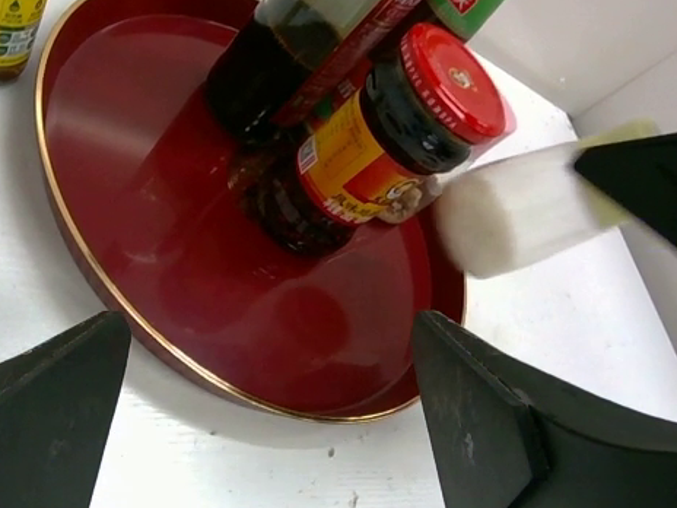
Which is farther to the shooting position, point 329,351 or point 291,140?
point 291,140

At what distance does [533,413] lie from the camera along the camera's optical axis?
8.2 centimetres

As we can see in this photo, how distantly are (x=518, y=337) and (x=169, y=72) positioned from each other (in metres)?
0.34

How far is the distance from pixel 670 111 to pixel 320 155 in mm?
731

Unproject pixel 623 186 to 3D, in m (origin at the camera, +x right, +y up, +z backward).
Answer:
(0.126, 0.030, -0.263)

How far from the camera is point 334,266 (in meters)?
0.36

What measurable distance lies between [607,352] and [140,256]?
1.608 feet

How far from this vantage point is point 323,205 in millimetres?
307

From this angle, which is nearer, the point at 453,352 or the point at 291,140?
the point at 453,352

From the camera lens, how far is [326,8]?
29.3 cm

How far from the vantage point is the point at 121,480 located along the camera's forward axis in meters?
0.22

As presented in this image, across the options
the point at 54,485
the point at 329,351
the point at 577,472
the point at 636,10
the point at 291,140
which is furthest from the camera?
the point at 636,10

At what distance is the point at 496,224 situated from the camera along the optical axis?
0.30m

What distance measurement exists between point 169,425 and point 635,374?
52.7 cm

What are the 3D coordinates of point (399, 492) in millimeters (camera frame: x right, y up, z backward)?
(33, -133, -318)

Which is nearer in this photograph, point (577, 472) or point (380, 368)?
point (577, 472)

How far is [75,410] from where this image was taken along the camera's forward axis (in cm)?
10.9

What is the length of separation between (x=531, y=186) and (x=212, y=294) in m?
0.17

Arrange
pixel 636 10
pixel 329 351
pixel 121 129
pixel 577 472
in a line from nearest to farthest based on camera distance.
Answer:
pixel 577 472, pixel 121 129, pixel 329 351, pixel 636 10

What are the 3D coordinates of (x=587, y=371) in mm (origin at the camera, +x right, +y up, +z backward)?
(226, -107, -538)

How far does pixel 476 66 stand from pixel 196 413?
0.714ft

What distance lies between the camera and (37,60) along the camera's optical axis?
28.6 cm

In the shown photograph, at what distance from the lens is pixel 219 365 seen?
272mm
